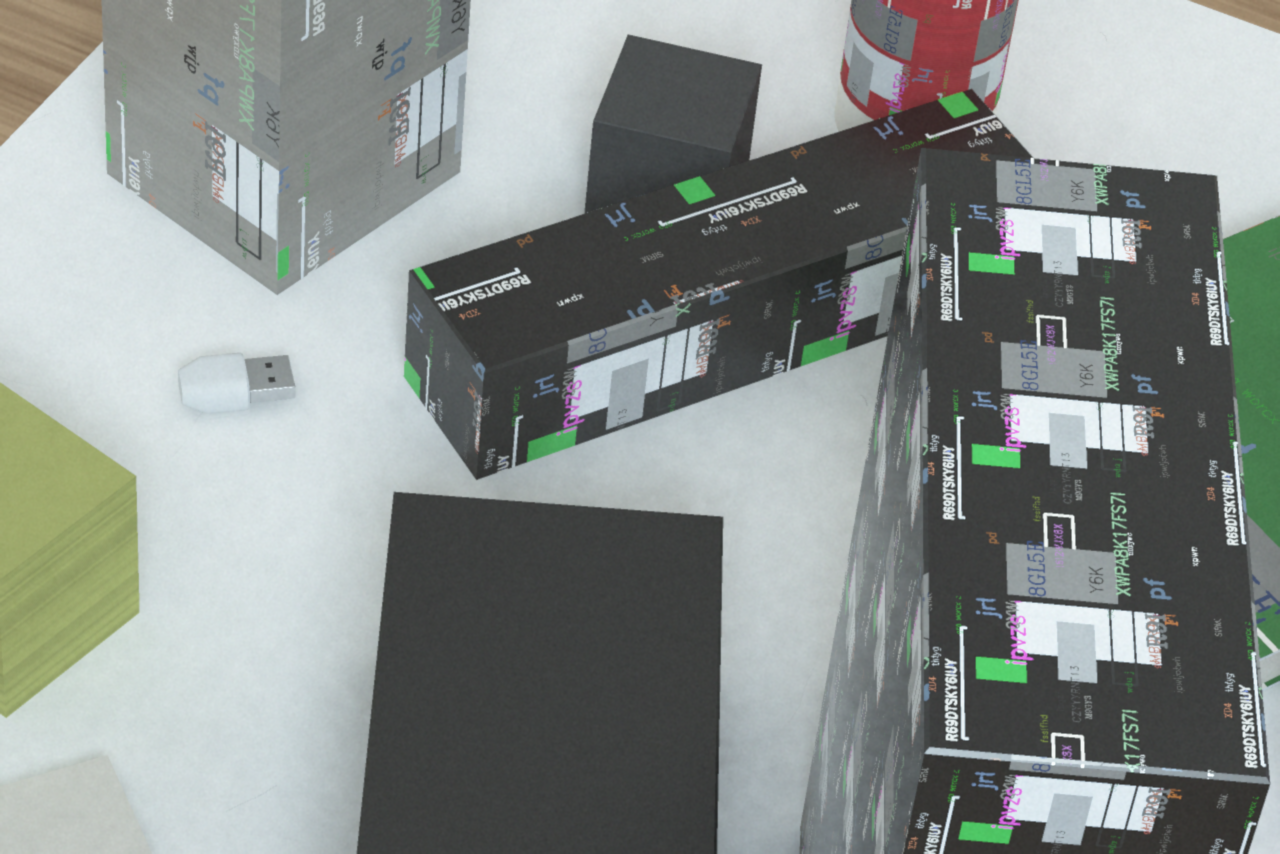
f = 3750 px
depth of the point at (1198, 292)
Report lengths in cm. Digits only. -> 71.1
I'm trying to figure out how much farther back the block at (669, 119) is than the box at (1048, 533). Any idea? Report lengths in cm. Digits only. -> 34.1
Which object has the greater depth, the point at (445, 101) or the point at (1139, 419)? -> point at (445, 101)
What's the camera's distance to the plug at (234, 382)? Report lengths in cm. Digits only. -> 96.3
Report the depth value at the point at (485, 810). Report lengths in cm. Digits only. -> 81.2
